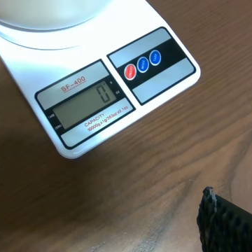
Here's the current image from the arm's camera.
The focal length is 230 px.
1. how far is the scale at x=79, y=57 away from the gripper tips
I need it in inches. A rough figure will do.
6 in in a straight line.
